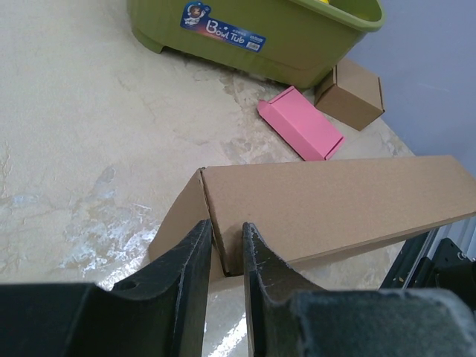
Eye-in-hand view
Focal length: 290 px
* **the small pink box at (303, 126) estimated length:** 13 centimetres
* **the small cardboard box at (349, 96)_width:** 12 centimetres
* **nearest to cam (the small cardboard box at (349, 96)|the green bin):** the green bin
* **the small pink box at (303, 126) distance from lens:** 46 centimetres
